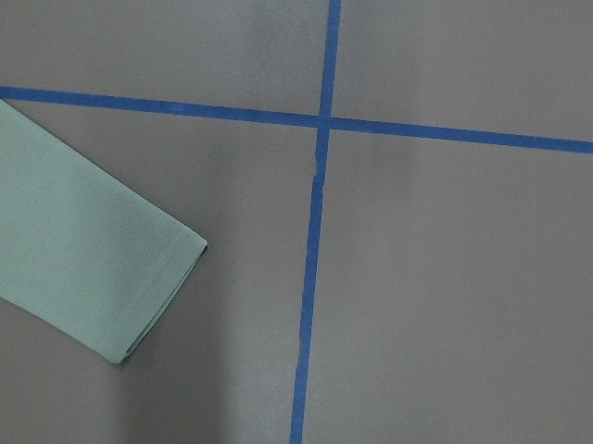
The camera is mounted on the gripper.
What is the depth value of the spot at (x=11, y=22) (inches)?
about 13.6 in
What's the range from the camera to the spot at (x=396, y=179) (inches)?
about 14.1 in
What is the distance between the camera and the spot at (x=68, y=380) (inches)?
about 13.8 in
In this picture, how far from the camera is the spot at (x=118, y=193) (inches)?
about 13.7 in
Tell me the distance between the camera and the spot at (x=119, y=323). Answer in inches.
about 13.8 in
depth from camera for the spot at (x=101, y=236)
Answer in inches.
about 13.8 in
